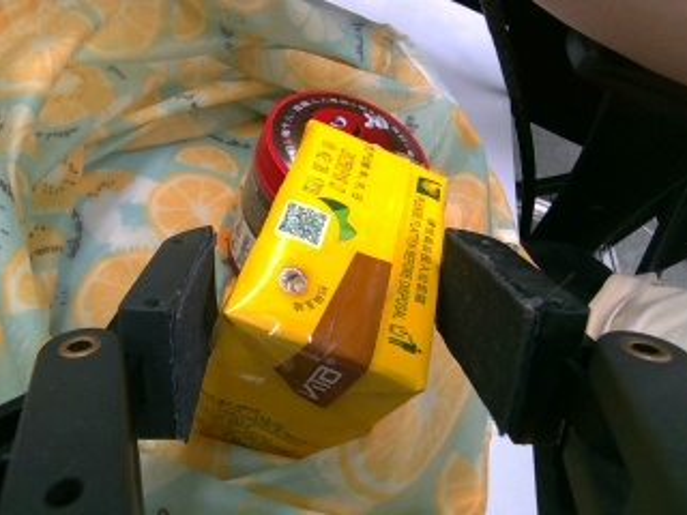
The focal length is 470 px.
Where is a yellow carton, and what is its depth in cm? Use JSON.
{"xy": [323, 329], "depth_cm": 8.6}
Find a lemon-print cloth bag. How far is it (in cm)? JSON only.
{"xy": [89, 104], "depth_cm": 19.7}
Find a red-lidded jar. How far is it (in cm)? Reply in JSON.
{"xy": [348, 112], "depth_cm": 18.1}
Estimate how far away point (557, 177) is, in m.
1.438
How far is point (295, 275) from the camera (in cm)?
9.0
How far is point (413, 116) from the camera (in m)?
0.193
